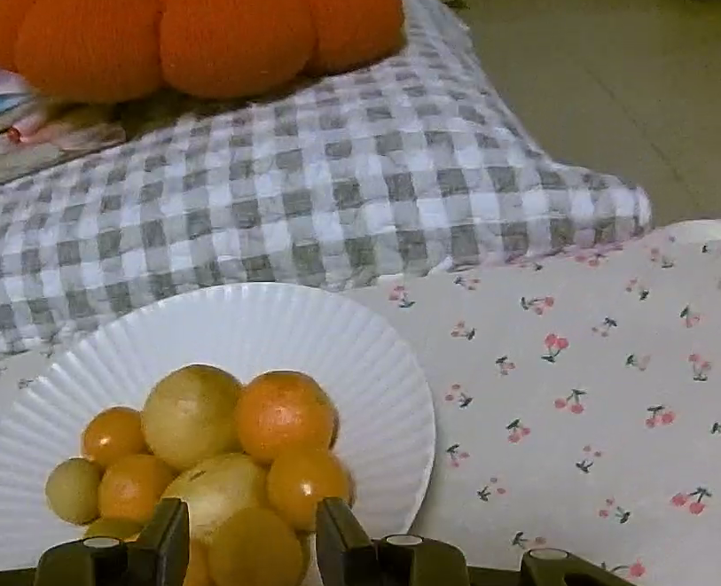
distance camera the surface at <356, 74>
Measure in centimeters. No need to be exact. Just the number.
50
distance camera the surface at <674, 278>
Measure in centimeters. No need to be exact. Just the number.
34
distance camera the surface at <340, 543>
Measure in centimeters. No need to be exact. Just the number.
11
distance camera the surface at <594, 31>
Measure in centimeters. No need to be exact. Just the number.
173
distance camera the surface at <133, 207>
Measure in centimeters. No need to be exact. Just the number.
41
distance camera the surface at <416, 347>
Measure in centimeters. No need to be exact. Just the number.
35
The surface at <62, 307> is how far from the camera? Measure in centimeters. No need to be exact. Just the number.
40
